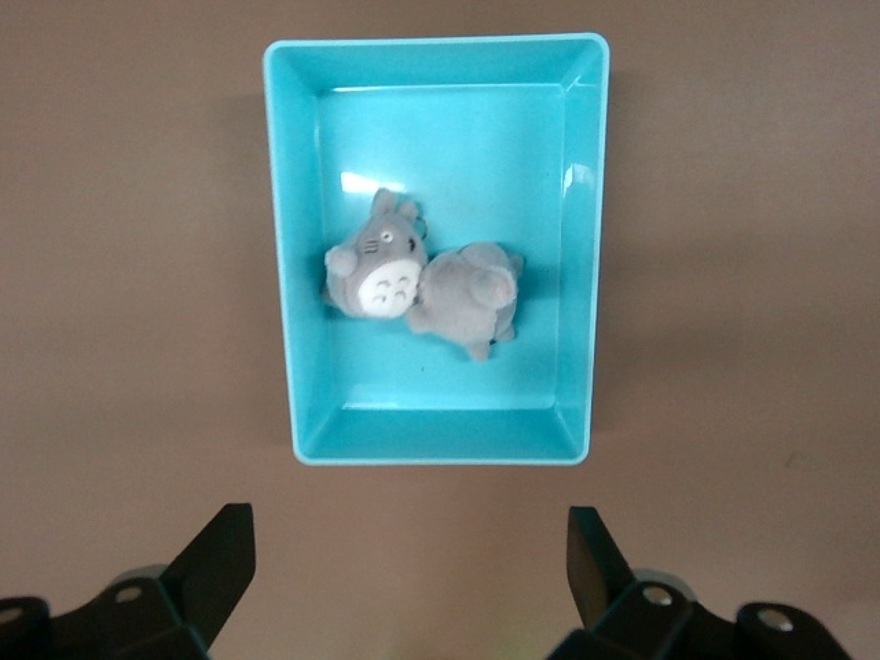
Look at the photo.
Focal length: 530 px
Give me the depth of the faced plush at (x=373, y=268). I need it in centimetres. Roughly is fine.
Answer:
Around 43 centimetres
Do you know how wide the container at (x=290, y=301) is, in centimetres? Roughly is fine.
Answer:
Around 24 centimetres
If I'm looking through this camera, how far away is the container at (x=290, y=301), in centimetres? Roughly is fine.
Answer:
Around 42 centimetres
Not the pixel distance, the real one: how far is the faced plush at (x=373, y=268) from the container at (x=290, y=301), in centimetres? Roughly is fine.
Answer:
Around 7 centimetres
